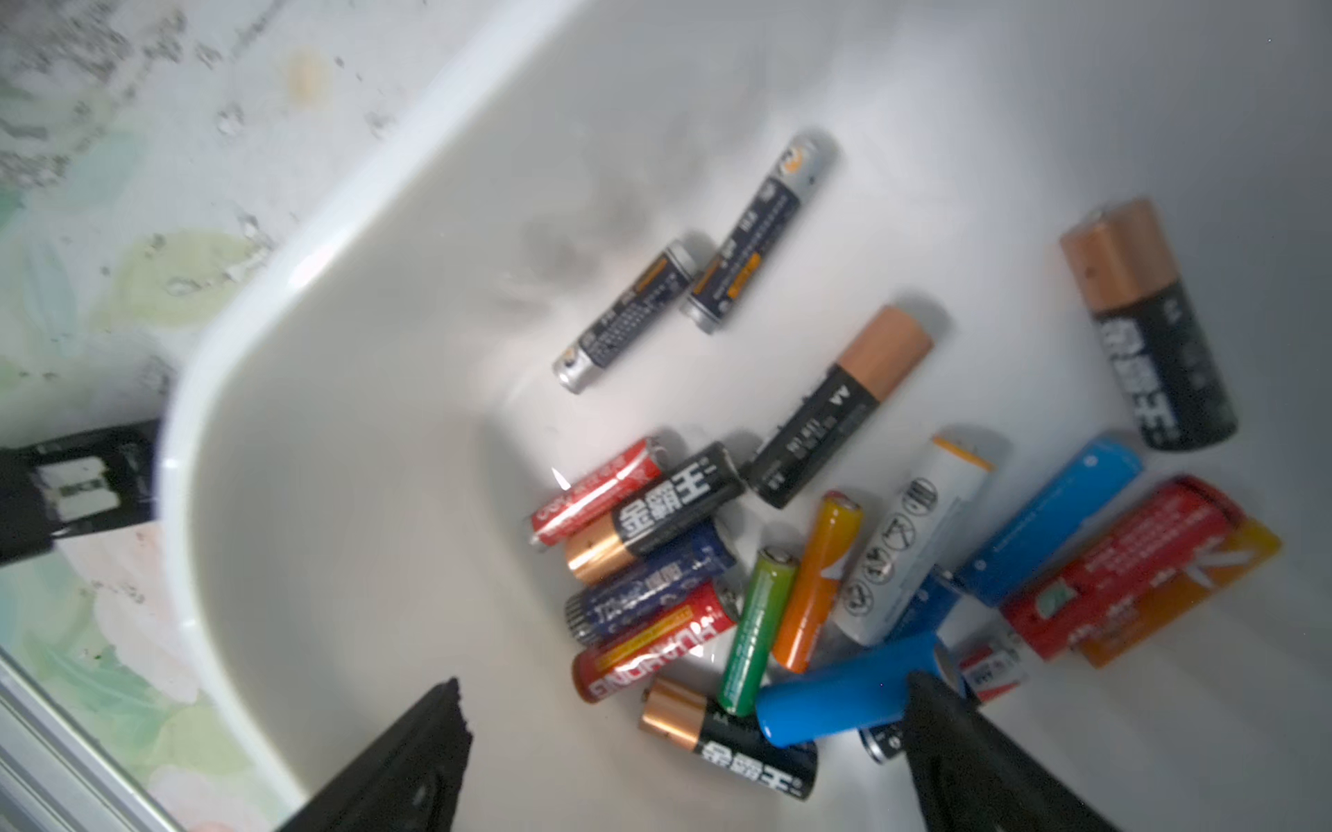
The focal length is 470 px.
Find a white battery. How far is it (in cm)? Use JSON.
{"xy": [904, 550], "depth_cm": 11.7}
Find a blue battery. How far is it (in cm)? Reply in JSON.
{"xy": [1103, 469], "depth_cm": 10.6}
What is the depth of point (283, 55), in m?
0.125
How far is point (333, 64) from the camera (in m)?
0.123
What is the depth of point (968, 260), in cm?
10.4
